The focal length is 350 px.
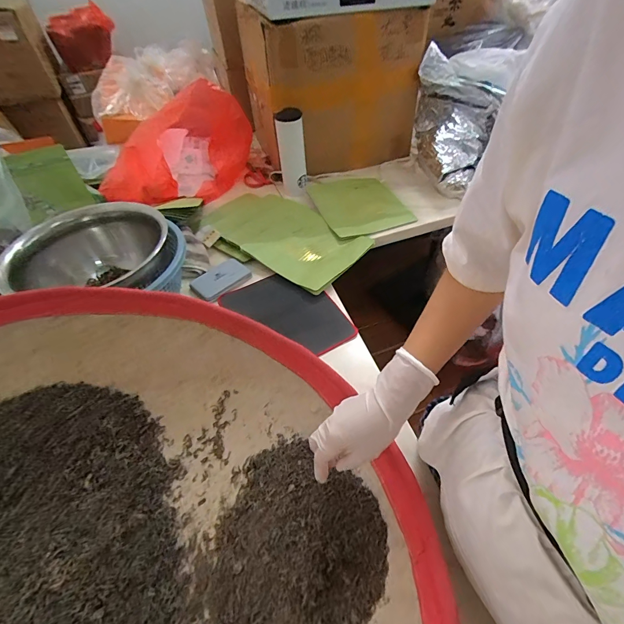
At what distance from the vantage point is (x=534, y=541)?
0.274m

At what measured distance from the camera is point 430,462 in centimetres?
42.5

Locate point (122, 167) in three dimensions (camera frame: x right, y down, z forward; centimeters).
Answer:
(-48.4, -37.5, 93.0)

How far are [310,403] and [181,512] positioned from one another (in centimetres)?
22.6

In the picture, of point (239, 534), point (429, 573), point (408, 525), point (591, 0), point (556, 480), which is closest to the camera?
point (591, 0)

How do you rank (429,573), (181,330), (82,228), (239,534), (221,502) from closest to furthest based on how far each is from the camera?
1. (429,573)
2. (239,534)
3. (221,502)
4. (181,330)
5. (82,228)

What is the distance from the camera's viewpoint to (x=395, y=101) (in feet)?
3.221

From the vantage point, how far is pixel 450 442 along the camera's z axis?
0.398 metres

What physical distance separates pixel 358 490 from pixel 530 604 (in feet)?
0.711

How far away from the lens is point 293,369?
575 mm

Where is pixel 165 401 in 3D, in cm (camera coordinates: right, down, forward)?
(-23.7, 14.4, 60.0)

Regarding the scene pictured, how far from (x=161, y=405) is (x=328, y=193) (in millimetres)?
658

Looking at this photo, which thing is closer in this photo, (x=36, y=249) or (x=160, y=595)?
(x=160, y=595)

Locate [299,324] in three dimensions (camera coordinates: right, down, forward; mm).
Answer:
(-23, 24, 716)

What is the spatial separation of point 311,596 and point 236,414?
0.261m

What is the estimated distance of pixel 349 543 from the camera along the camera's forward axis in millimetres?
431

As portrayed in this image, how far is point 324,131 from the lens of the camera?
0.926 metres

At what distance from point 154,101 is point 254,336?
1109 millimetres

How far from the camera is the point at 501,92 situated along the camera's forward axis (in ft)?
3.043

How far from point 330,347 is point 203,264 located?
37.2 centimetres

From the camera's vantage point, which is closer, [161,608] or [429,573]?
[429,573]

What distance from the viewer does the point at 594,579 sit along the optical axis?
0.635 ft

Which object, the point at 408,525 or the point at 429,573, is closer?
the point at 429,573
